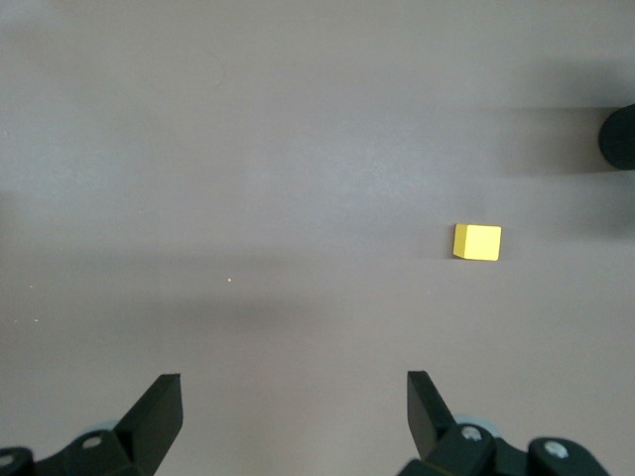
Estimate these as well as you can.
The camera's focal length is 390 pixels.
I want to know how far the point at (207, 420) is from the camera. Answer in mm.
617 mm
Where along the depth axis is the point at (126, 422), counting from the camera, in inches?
4.5 in
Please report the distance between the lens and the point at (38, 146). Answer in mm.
579 mm
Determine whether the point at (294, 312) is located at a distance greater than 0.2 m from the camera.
yes
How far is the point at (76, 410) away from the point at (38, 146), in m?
0.421 m
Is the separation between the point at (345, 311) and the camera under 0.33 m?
no
